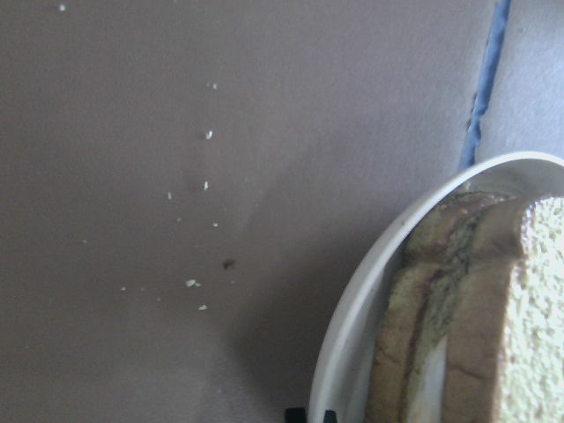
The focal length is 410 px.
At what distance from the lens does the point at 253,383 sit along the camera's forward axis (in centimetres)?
17.6

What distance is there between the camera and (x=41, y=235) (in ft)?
0.460

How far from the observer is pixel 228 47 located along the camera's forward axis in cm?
15.7

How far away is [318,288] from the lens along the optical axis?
7.19 inches

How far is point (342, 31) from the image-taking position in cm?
17.4

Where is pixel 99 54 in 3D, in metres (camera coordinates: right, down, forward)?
(-0.063, -0.055, 0.141)

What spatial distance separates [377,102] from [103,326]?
0.146 m

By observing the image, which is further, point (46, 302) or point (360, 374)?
point (360, 374)

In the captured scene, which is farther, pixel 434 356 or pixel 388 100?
pixel 388 100

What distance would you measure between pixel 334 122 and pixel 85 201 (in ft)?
0.340

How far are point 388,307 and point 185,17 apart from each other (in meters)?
0.133

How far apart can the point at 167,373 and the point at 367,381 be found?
8.0 cm

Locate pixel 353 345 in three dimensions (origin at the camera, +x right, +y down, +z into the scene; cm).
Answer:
(2.9, 5.2, 16.4)

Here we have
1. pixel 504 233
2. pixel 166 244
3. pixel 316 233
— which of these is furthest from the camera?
pixel 316 233

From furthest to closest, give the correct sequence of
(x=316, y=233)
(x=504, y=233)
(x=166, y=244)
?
(x=316, y=233)
(x=166, y=244)
(x=504, y=233)

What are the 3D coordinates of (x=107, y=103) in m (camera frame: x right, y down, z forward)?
(-0.061, -0.039, 0.144)

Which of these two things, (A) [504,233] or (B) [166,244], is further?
(B) [166,244]

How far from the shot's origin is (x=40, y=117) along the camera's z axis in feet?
0.448

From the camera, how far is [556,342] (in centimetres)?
13.1

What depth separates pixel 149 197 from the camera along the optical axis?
15.2cm

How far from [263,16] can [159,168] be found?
0.072 m

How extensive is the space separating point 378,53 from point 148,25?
0.097 m

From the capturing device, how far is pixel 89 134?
0.142 meters
